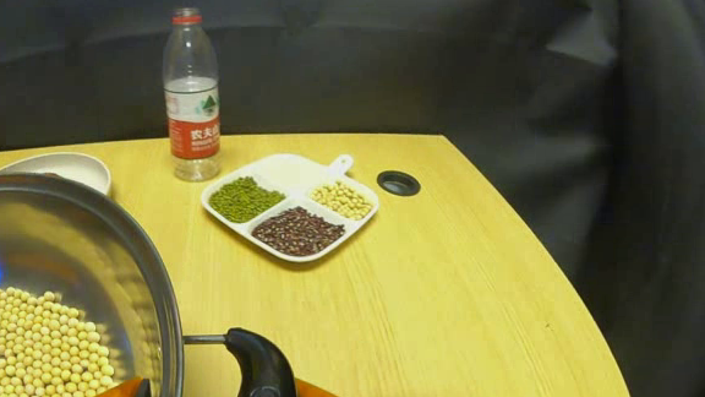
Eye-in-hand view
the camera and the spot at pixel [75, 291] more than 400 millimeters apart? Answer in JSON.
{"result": false}
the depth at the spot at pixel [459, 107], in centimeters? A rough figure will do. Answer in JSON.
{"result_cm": 63}
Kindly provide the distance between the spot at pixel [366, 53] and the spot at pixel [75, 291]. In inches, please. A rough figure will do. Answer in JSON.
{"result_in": 20}
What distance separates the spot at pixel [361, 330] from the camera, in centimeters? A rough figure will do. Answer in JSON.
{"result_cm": 30}
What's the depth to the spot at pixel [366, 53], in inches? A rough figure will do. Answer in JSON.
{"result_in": 22}
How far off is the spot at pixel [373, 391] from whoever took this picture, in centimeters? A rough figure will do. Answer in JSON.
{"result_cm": 26}
